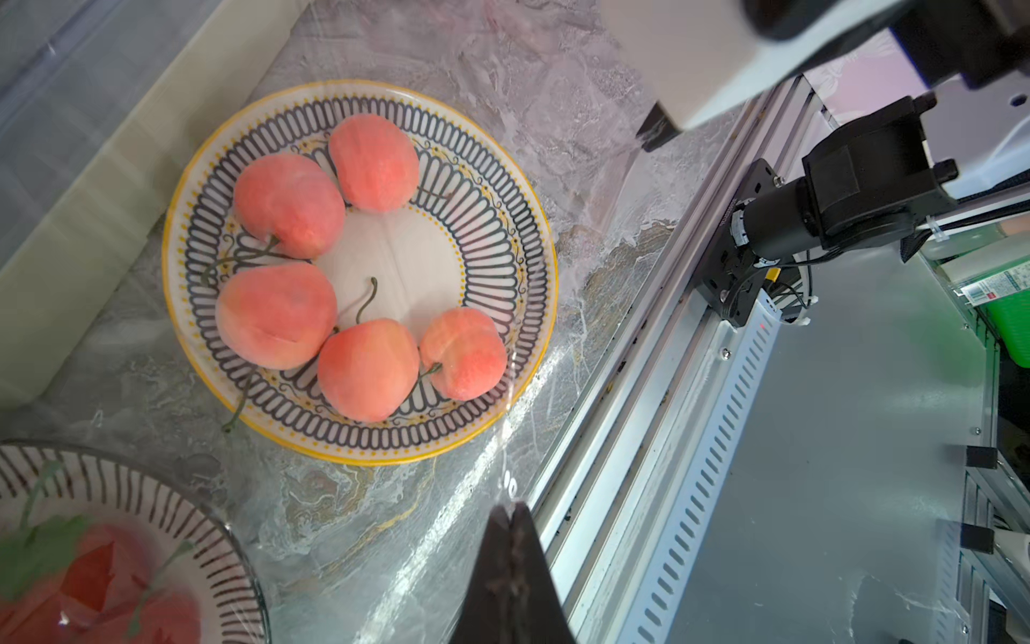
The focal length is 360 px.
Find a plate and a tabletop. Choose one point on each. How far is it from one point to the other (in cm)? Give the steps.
Plate: pixel (489, 224), depth ≈ 25.8 cm
Tabletop: pixel (586, 140), depth ≈ 32.8 cm
Difference across the image ≈ 12.1 cm
Depth difference = 32.8 - 25.8 = 7.0 cm
Total distance = √(difference across the image² + depth difference²) = √(12.1² + 7.0²) = 14.0 cm
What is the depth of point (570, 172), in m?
0.314
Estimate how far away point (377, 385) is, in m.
0.180
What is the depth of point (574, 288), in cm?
29.4
